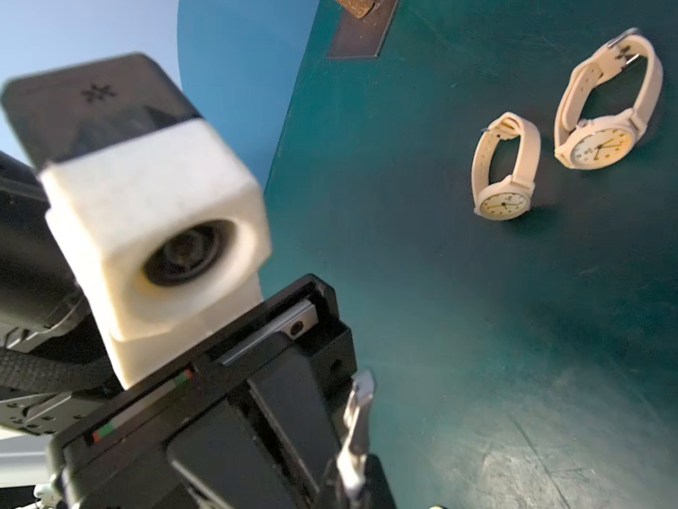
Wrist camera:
Direction to move the gripper sideways, toward the watch seen at [594, 144]: right.
Gripper direction (vertical, image) to get closer to the white strap seen at [509, 127]: up.
The gripper backs away from the white strap seen at [509, 127] by moving to the left.
